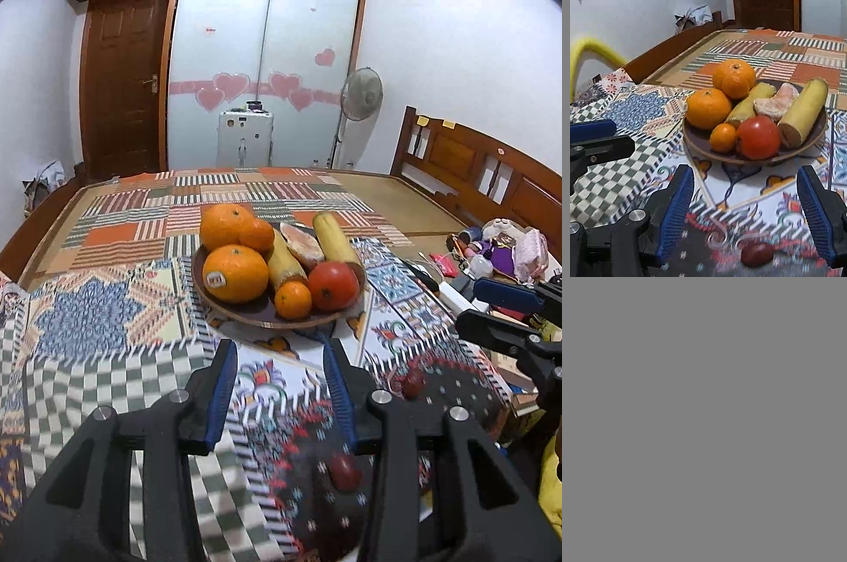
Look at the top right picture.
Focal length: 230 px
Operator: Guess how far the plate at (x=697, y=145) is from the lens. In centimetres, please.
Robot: 27.8
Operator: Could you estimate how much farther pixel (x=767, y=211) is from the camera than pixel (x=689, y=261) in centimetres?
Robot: 3.0
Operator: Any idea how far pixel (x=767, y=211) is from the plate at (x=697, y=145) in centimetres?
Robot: 11.3
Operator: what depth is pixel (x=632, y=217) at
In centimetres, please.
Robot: 8.0
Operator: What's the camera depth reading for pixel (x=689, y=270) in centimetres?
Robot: 18.1
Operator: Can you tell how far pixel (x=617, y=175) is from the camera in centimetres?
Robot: 28.9
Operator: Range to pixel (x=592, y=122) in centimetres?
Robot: 19.7
